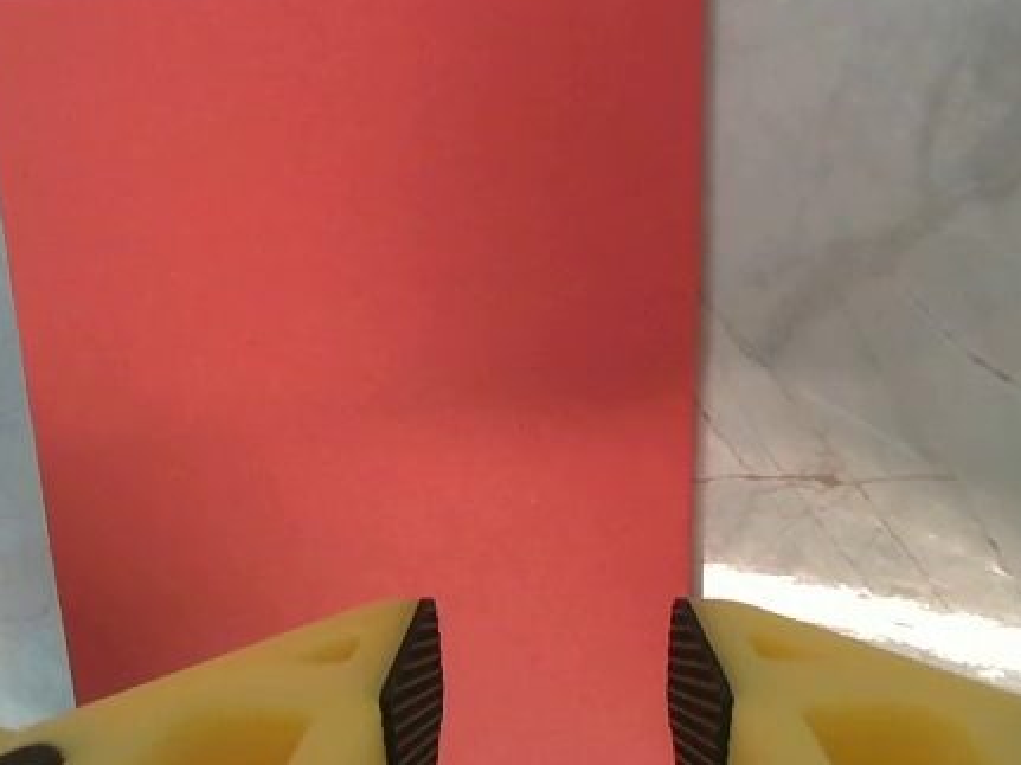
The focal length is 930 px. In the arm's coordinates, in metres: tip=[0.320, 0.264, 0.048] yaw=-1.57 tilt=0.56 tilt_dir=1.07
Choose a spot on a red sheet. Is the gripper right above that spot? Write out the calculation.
Red sheet: at (351, 238)
Where the gripper would land: (684, 509)
Error right in the image ≈ -0.048 m
Error up in the image ≈ 0.034 m
Image right, in the arm's axes = (cos(yaw), sin(yaw)) = (cos(-1.57), sin(-1.57)) = (0.001, -1.000)
Image up, in the arm's axes = (-sin(yaw), cos(yaw)) = (1.000, 0.001)
Move = error right · image right + error up · image up = -0.048 · (0.001, -1.000) + 0.034 · (1.000, 0.001) = (0.034, 0.048) m
Goal = tip + move = (0.320, 0.264) + (0.034, 0.048) = (0.354, 0.312) m
Length of the move = √(0.034² + 0.048²) = 0.059 m
Lined up (within 0.02 m)? 0.059 ≥ 0.02, so no
